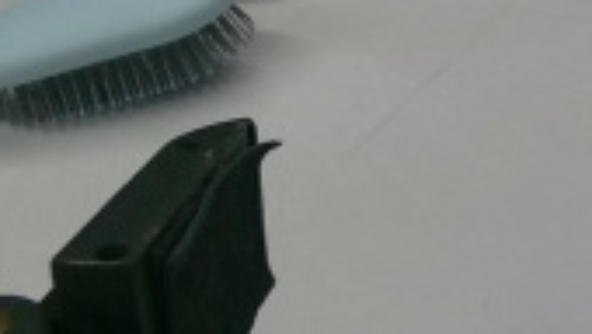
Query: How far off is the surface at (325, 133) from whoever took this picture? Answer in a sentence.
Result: From the lens, the surface at (325, 133) is about 0.280 m away.
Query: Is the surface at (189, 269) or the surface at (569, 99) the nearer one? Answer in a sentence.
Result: When the surface at (189, 269) and the surface at (569, 99) are compared by distance to the camera, the closer is the surface at (189, 269).
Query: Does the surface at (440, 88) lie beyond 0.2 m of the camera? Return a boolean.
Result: true
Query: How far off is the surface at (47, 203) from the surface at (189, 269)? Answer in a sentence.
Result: The 3D distance between the surface at (189, 269) and the surface at (47, 203) comes to 0.212 m.
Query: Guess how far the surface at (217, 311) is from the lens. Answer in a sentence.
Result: The image puts the surface at (217, 311) at a depth of 0.088 m.
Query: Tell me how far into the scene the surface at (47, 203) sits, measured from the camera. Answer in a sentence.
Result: Looking through the camera, the surface at (47, 203) is about 0.279 m away.
